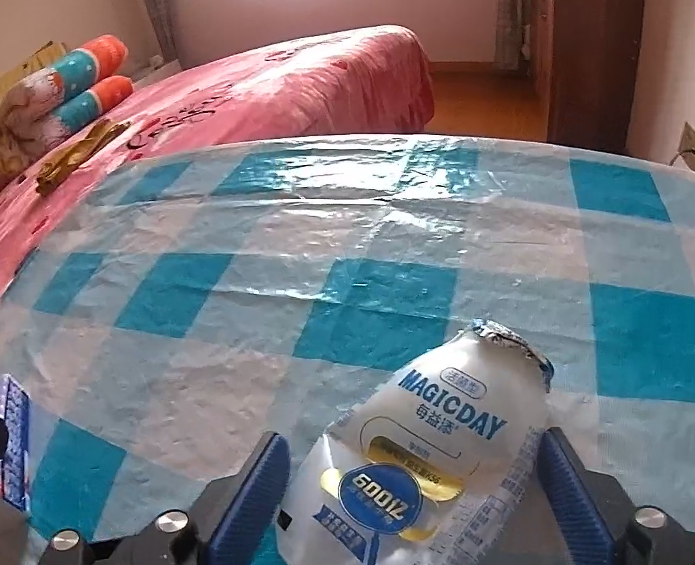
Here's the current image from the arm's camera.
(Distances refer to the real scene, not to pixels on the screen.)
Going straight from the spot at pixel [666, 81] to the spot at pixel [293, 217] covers 46.0 inches.
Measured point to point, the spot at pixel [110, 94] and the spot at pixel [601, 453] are 90.7 inches apart.
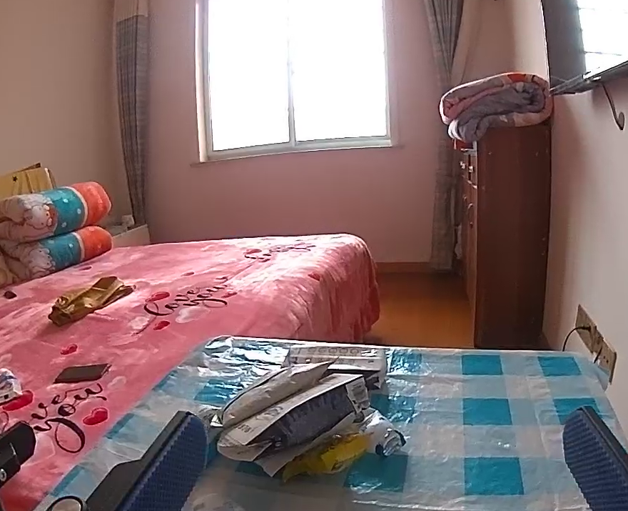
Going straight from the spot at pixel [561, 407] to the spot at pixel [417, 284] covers 88.2 inches.
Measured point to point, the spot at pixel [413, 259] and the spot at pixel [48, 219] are 88.8 inches apart.
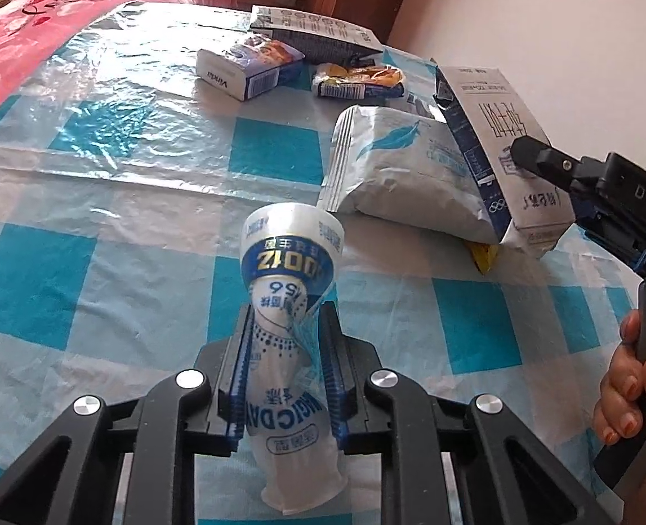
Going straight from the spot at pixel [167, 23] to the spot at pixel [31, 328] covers 12.8 inches.
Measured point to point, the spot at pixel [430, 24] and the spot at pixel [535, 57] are 23.9 inches apart.
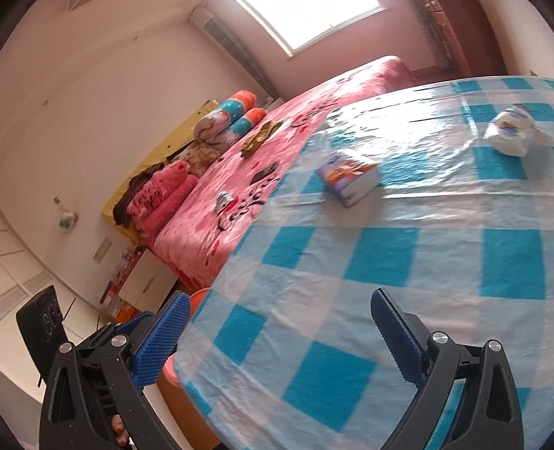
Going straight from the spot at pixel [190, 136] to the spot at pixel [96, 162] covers 43.2 inches.
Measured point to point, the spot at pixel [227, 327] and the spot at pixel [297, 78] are 123.2 inches apart.
